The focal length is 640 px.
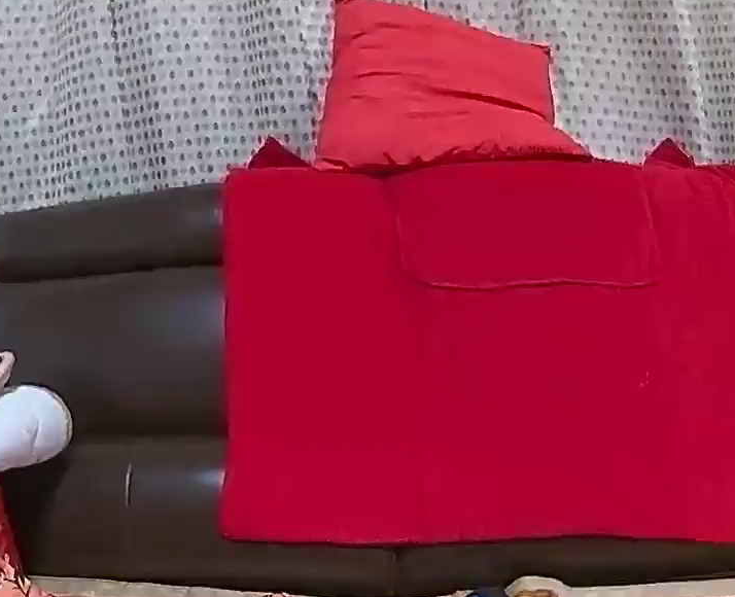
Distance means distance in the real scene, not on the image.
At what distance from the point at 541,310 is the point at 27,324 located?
729 mm

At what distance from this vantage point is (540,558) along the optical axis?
720 millimetres

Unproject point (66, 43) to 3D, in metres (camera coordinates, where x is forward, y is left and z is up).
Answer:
(0.999, 0.508, 0.490)

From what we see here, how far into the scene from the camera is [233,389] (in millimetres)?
797

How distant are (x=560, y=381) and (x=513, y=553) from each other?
0.725ft

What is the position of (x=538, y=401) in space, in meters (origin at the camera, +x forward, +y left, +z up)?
(0.781, -0.222, -0.121)

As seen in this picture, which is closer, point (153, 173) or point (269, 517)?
point (269, 517)

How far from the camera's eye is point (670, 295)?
833 millimetres

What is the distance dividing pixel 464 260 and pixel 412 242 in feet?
0.247

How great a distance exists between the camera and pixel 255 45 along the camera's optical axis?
1.068 meters

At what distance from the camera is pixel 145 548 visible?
2.351 feet

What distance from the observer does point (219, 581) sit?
72.1cm

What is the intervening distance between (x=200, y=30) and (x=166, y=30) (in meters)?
0.061

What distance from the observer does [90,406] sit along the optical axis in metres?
0.801

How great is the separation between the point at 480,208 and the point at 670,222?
0.302 m

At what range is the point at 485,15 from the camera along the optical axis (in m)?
1.201

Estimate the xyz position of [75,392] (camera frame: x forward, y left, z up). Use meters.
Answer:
(0.802, 0.402, -0.126)

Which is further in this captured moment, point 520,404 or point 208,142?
point 208,142

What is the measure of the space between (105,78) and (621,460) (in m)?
1.022

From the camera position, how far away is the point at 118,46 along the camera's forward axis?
1022 millimetres
